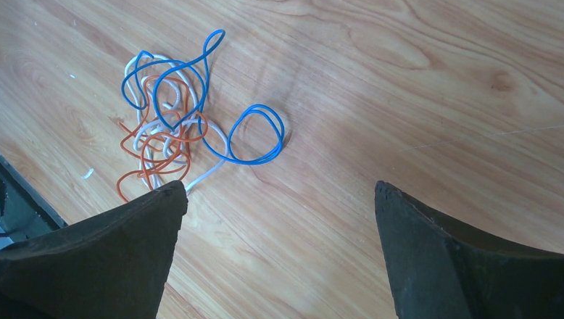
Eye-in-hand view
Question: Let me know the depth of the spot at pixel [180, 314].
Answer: Around 33.0 centimetres.

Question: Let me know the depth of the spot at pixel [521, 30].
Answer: Around 12.4 centimetres.

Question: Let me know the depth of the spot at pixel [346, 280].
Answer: Around 20.7 centimetres.

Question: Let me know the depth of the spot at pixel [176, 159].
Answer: Around 25.8 centimetres.

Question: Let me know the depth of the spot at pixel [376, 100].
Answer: Around 16.3 centimetres.

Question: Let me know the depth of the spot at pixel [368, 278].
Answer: Around 19.8 centimetres.

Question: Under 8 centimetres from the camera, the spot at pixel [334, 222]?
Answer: No.

